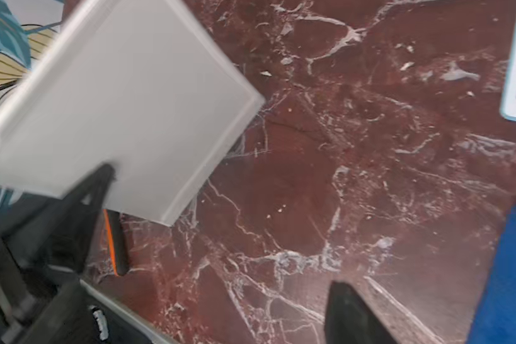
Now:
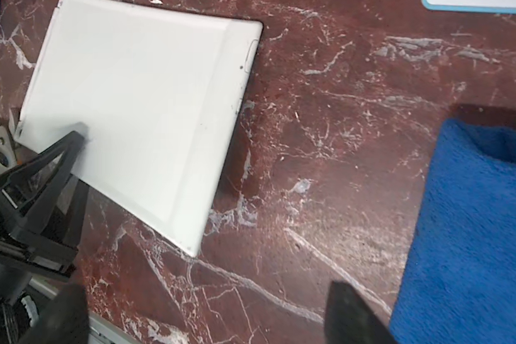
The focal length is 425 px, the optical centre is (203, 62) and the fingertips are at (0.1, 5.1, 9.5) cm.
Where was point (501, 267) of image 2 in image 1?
out of view
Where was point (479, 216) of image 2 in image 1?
out of view
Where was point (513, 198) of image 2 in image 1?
out of view
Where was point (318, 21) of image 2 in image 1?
[411, 113]
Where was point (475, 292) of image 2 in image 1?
out of view
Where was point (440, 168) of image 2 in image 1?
[509, 240]
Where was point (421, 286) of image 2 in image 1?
[487, 334]
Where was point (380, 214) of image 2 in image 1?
[453, 274]
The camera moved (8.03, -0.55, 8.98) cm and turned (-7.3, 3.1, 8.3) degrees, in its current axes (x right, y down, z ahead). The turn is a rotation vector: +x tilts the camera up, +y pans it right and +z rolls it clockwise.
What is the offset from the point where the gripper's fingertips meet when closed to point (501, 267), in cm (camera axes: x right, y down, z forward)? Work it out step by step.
Same point in image 1: out of view, so can't triangulate
Depth ~ 19.1 cm
Right of the camera ~ 13.4 cm
Down from the camera ~ 8.6 cm
Offset = (right, down, depth) - fingertips = (13.4, 8.6, 19.1) - (0.1, 5.1, 9.5) = (13.3, 3.5, 9.6) cm
If I closed now, would that point be between the fingertips? no
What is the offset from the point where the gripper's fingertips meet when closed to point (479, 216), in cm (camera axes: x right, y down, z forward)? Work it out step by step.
Same point in image 1: out of view, so can't triangulate
Depth ~ 20.1 cm
Right of the camera ~ 13.1 cm
Down from the camera ~ 6.8 cm
Offset = (right, down, depth) - fingertips = (13.1, 6.8, 20.1) - (0.1, 5.1, 9.5) = (13.0, 1.7, 10.6) cm
If I closed now, would that point be between the fingertips? no
